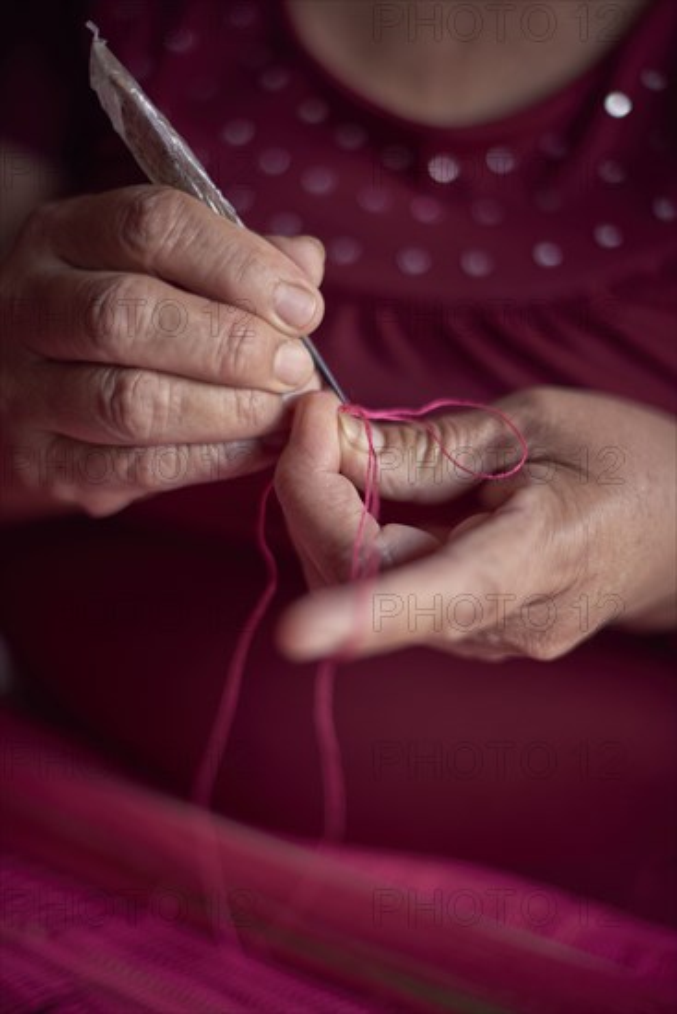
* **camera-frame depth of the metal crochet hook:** 436 mm
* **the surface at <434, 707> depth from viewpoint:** 516 mm
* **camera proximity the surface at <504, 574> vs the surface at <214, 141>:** the surface at <504, 574>
